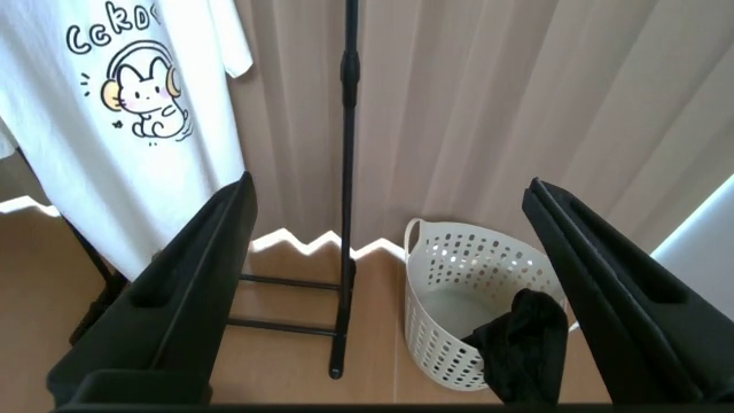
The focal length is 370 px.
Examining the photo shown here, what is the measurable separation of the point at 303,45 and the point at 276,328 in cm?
82.2

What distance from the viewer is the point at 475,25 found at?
0.802 m

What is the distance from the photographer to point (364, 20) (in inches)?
31.75

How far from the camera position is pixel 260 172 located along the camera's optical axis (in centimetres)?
117.0

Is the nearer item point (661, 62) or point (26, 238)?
point (661, 62)

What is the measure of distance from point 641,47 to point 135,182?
112.1 centimetres

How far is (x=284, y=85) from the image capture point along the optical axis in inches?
36.39

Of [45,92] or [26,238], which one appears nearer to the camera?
[45,92]

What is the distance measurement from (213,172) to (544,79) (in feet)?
2.715

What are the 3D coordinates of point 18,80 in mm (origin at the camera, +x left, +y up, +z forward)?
(467, 167, 495)

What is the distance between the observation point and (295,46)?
87.2 cm

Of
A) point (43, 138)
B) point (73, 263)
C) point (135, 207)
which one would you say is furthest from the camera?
point (73, 263)

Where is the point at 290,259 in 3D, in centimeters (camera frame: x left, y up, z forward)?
(27.4, -20.2, 136.8)

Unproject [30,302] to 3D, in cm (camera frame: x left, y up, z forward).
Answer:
(106.8, -31.2, 116.5)

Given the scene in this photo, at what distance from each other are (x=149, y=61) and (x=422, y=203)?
2.730 feet

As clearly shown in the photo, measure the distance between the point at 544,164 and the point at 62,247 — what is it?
5.462ft

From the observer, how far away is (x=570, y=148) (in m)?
1.014

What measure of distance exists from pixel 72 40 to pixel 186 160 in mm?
296

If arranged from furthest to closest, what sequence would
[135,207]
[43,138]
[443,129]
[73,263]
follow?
[73,263] → [443,129] → [135,207] → [43,138]

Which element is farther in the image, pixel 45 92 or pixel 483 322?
pixel 483 322

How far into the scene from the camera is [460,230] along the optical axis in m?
1.100

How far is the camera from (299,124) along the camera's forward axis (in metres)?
1.027

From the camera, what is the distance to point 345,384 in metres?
1.056
